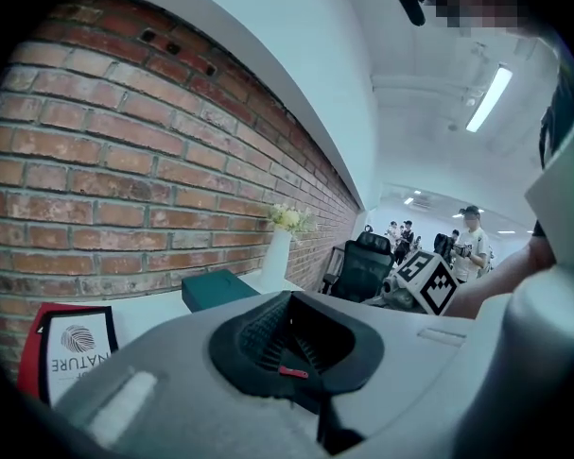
farther of pixel (413, 215) and the teal box located at (216, 289) ... pixel (413, 215)
pixel (237, 264) depth value ... 21 in
pixel (226, 249) z distance from camera ... 19 in
greater camera distance (pixel (208, 111), pixel (234, 123)) ... pixel (234, 123)
pixel (347, 297) depth estimate ... 48 in
